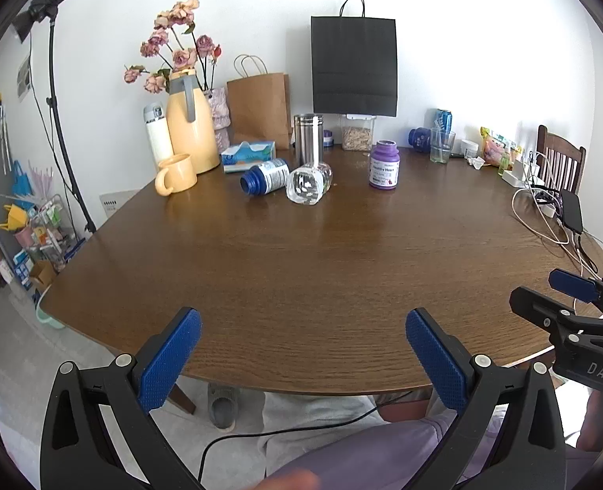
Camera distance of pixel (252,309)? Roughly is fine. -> Depth: 27 cm.
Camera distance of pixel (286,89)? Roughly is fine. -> Depth: 68 cm.
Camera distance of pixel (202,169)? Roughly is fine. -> Depth: 61 cm.
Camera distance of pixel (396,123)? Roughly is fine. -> Depth: 73 cm.
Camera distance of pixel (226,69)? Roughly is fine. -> Depth: 65 cm.
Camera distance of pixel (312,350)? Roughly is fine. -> Depth: 22 cm.
